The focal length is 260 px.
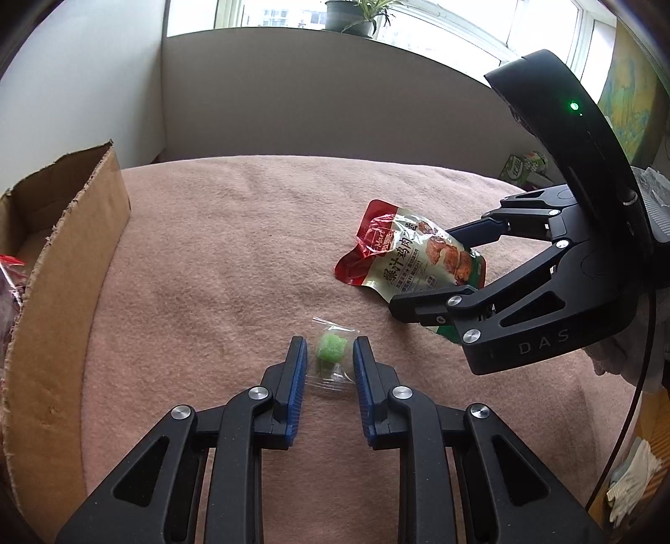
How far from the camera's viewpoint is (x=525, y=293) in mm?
88

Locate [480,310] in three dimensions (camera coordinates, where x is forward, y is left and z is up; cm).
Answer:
(9.4, -6.3, -1.4)

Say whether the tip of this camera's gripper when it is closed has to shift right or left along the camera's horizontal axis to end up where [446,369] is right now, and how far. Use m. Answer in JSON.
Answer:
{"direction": "right", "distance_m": 0.067}

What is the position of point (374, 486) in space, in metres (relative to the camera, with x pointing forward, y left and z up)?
(0.087, -0.020, -0.094)

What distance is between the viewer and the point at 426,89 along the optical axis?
0.52m

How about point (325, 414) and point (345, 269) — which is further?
point (345, 269)

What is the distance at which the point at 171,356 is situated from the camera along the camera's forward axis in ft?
0.36

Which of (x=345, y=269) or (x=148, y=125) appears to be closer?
(x=345, y=269)

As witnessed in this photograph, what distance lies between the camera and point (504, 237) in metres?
0.23

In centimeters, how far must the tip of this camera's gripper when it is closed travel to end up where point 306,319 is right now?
1.9

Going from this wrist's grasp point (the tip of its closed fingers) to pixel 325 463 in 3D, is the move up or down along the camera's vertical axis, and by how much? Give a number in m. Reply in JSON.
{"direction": "down", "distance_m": 0.047}

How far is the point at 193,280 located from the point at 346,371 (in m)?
0.10

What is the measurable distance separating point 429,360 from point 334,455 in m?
0.07

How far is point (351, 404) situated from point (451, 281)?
100 millimetres

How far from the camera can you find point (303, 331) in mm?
133

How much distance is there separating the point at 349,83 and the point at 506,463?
2.280ft

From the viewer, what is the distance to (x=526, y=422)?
0.11 metres

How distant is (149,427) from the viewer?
0.273 ft

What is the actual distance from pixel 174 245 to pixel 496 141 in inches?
36.73

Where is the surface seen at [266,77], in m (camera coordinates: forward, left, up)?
(0.455, 0.150, 0.472)

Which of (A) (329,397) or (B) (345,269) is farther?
(B) (345,269)

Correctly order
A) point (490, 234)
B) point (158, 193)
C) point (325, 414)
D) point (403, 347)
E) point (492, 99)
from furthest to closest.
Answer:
point (492, 99) → point (158, 193) → point (490, 234) → point (403, 347) → point (325, 414)

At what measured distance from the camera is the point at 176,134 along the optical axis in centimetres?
51.2

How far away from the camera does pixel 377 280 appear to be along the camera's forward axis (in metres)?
0.15

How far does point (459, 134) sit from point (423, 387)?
788mm

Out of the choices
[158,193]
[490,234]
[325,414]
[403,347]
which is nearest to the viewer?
[325,414]

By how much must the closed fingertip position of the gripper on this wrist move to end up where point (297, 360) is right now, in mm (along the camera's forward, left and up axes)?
(-29, 13, 1)
